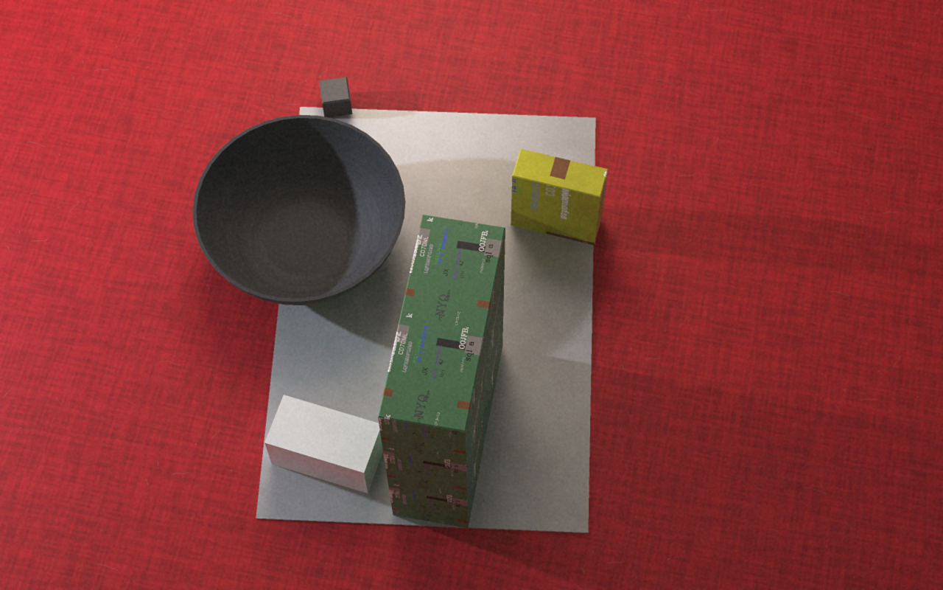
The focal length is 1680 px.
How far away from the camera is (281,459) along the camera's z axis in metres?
1.35

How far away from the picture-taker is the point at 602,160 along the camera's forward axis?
58.72 inches

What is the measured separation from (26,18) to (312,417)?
1.671 feet

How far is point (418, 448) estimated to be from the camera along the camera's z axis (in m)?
1.20

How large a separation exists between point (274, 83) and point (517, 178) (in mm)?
278

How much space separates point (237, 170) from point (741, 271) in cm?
44.1

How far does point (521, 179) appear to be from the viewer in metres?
1.39

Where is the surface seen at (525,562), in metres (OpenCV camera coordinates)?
(0.043, 0.212, 1.333)

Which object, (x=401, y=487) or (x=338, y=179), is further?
(x=338, y=179)

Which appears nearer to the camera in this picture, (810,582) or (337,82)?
(810,582)

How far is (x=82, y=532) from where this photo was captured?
4.415 ft

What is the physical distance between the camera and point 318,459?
131.8 cm

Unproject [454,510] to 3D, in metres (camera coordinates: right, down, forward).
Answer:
(-0.013, 0.168, 1.309)

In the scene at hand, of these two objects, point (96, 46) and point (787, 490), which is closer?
point (787, 490)

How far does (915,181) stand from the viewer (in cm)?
148.0

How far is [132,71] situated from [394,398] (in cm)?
53.1

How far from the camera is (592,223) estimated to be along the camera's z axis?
4.650ft

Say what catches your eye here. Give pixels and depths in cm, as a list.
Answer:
- block (325, 443): 132.3 cm
